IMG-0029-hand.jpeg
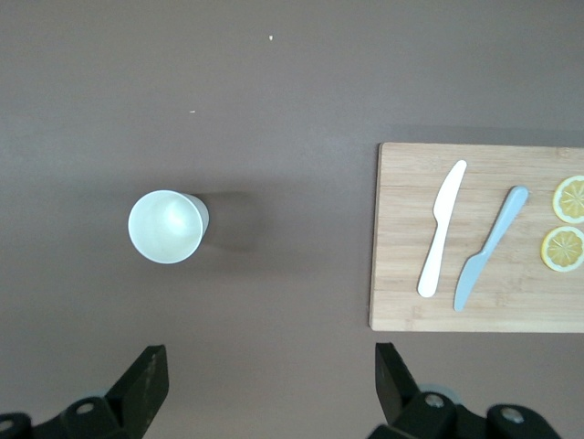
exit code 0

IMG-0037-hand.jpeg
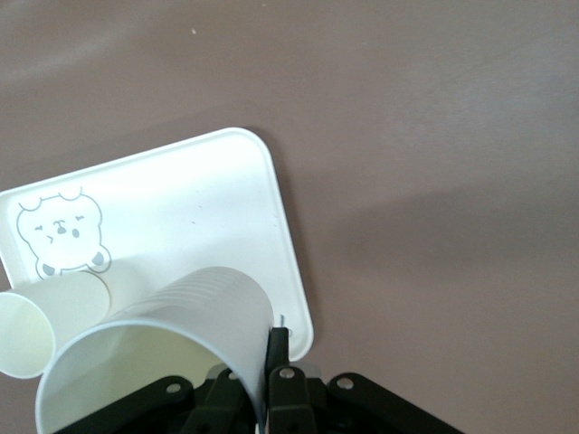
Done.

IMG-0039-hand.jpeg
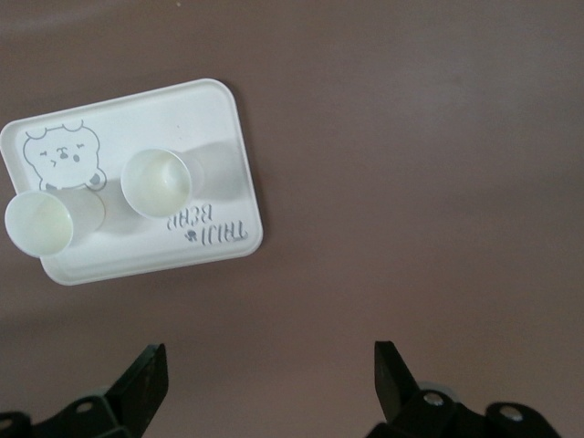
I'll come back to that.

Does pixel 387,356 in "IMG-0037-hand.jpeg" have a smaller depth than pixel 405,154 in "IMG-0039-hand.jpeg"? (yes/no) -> Yes
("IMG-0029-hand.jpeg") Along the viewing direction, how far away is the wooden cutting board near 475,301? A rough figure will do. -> Approx. 452 mm
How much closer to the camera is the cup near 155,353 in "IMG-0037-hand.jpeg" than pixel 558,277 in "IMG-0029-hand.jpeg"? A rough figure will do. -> 287 mm
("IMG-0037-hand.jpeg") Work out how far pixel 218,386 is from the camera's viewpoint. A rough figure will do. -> Approx. 111 mm
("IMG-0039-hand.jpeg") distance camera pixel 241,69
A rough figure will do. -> Approx. 419 mm
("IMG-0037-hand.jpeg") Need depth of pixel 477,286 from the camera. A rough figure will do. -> Approx. 296 mm
